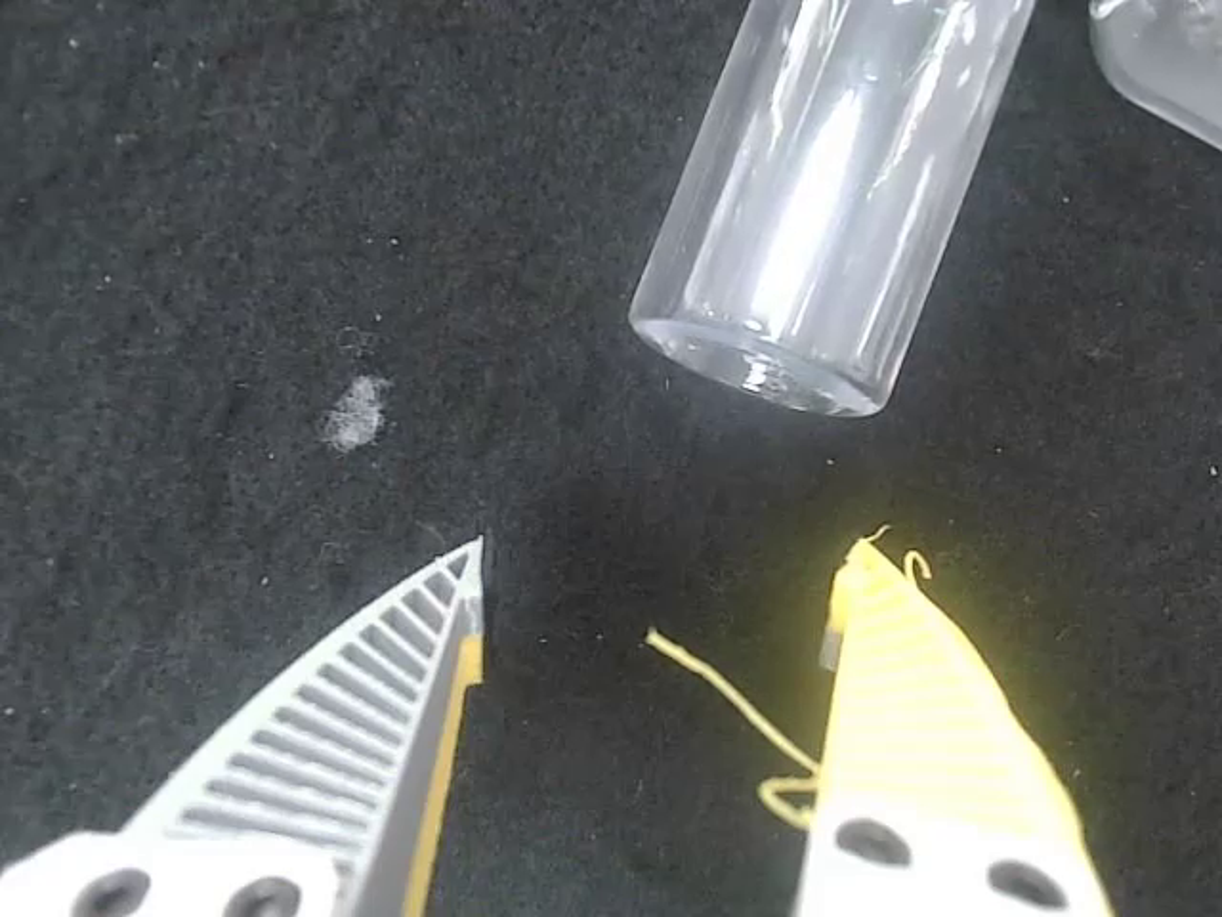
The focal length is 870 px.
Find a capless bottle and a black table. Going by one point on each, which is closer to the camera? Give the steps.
Capless bottle: at (820, 213), depth: about 12.4 cm
Black table: at (231, 228), depth: about 14.7 cm
Comparison: 12.4 < 14.7
Closer to the camera: capless bottle
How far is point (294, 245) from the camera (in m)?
0.149
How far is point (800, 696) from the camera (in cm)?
16.0
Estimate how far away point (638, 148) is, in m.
0.157
